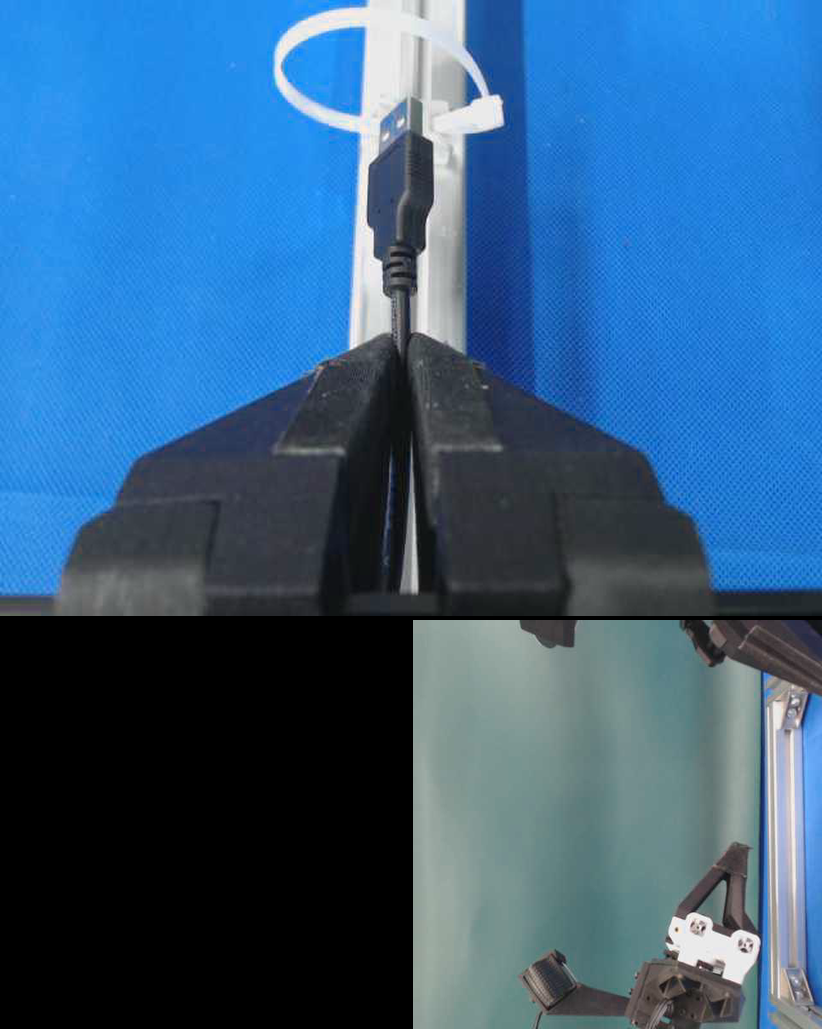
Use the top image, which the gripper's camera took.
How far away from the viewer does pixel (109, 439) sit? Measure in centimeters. The camera is 22.2 cm from pixel (109, 439).
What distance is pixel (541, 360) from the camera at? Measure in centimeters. Roughly 23.8 cm from the viewpoint.
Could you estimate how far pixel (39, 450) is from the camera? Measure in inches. Pixel (39, 450) sits about 8.7 in away.
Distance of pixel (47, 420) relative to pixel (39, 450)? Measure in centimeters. They're about 0.8 cm apart.
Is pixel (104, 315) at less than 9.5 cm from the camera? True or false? false
